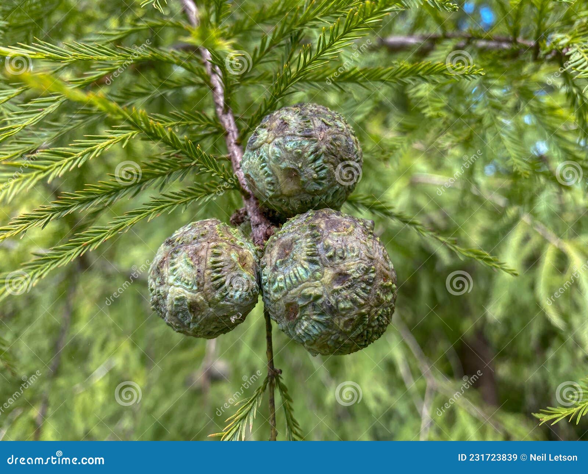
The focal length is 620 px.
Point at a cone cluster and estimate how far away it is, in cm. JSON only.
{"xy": [298, 256], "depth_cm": 11.9}
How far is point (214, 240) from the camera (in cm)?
12.2
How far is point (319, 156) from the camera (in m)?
0.125
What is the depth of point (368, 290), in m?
0.117
